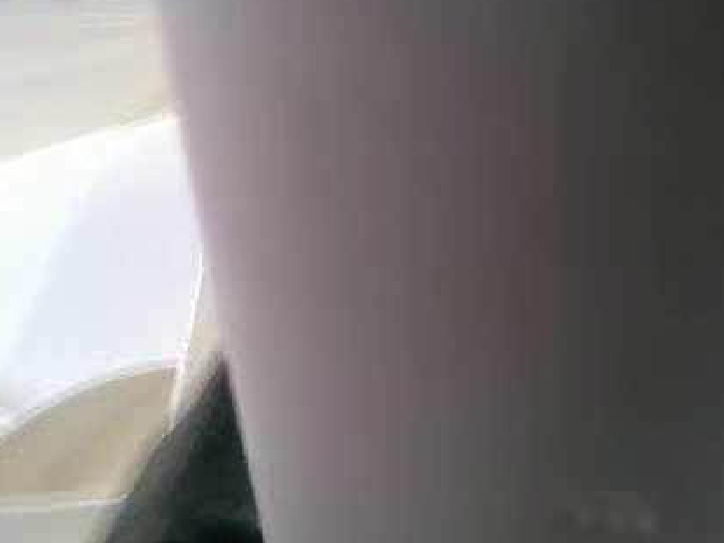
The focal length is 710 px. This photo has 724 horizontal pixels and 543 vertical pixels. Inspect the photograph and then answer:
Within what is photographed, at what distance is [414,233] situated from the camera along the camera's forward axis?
5.0cm

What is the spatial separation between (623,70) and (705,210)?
0.01 metres

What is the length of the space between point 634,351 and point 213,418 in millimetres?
40

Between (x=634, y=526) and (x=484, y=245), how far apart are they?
0.093 ft

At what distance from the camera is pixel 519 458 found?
0.06 meters

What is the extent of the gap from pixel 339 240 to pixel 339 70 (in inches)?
0.48

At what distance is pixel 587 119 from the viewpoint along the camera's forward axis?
0.04 m

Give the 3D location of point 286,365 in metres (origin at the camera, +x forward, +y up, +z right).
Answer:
(0.060, -0.008, -0.006)

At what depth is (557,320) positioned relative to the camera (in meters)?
0.05

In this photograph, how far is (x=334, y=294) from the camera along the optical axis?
54mm

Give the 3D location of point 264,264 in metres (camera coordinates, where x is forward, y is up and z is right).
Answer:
(0.058, 0.001, -0.008)

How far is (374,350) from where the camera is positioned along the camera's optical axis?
55mm

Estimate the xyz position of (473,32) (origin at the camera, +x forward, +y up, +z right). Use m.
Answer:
(0.043, 0.015, 0.007)

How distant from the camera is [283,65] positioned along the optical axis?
49 millimetres

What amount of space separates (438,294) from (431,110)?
0.01 meters

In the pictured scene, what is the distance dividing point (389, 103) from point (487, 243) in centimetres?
1.2

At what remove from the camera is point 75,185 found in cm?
26.2

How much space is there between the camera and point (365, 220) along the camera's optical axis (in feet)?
0.17
